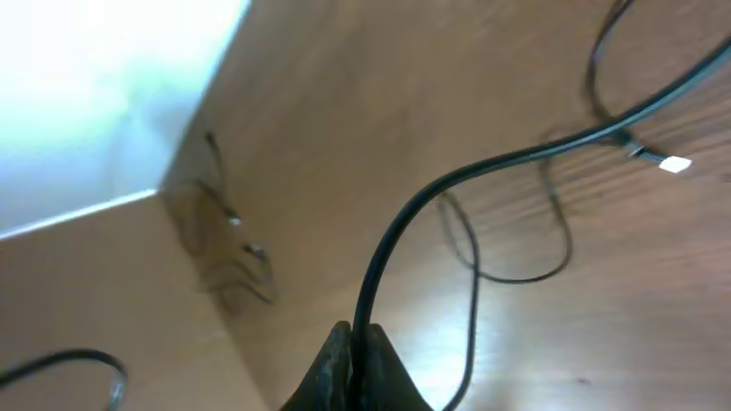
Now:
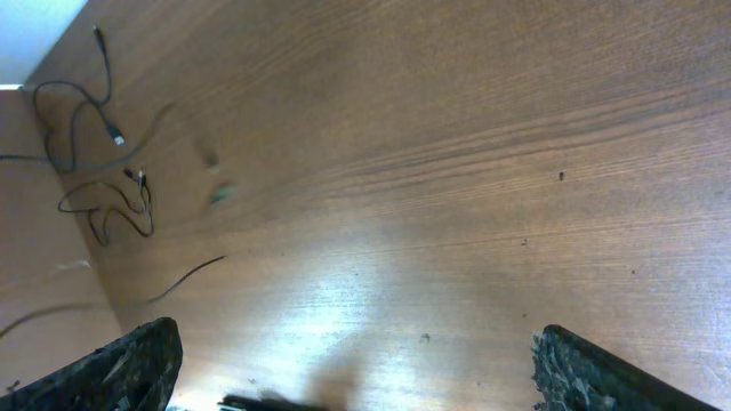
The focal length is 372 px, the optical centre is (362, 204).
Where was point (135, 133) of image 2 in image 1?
[248, 212]
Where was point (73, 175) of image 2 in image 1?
[204, 256]
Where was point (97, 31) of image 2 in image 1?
[208, 134]
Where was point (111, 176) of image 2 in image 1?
[233, 254]
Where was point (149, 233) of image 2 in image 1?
[272, 300]
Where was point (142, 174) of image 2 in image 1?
[259, 247]
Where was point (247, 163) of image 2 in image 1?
[350, 224]
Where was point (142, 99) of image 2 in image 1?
[249, 183]
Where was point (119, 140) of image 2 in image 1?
[236, 222]
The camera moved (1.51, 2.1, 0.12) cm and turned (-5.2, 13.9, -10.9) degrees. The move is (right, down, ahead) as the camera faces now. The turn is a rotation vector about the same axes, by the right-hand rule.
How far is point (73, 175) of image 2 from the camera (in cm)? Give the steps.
Same point in image 1: (204, 256)
Lens distortion: small
Corrected for the turn = (204, 256) rotated by (5.2, -13.9, 10.9) degrees = (79, 183)
Parallax in y = 183 - 175 = 8 px, too small to triangulate
Depth by eye ≈ 80.8 cm
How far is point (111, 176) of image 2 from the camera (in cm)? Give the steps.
Same point in image 1: (233, 254)
Lens distortion: small
Corrected for the turn = (233, 254) rotated by (5.2, -13.9, 10.9) degrees = (117, 187)
Parallax in y = 187 - 176 = 11 px
Pixels from centre = 187 - 204 = -17 px
Depth = (focal length × move down - pixels from centre × move ahead) / parallax = (372 × 2.1 - (-17) × 0.12) / 11 = (781.2 - (-2.04)) / 11 = 783.24 / 11 = 71.2 cm
